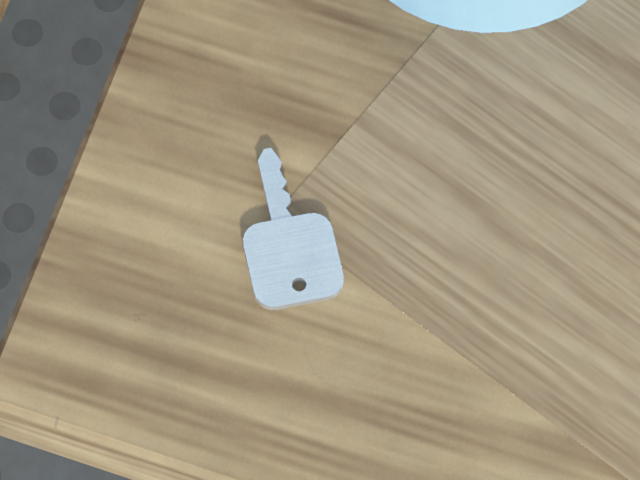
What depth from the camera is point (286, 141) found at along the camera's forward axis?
69.0cm

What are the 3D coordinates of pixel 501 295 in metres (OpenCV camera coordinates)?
(0.050, 0.015, 0.675)

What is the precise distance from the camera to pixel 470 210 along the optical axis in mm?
684

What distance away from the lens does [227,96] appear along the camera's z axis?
695 millimetres

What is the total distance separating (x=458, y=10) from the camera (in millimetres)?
694

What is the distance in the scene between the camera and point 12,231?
1.40 meters

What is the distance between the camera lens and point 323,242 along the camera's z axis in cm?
67.6

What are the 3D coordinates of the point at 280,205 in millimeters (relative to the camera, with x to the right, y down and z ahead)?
(-11, -10, 680)

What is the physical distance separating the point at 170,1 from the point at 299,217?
3.04 inches

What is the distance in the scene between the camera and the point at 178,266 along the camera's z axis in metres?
0.68

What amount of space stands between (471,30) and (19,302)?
0.494 ft

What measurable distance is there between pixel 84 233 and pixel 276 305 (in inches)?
2.26

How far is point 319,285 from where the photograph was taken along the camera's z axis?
671 millimetres

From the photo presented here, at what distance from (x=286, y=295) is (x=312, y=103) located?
2.34 inches
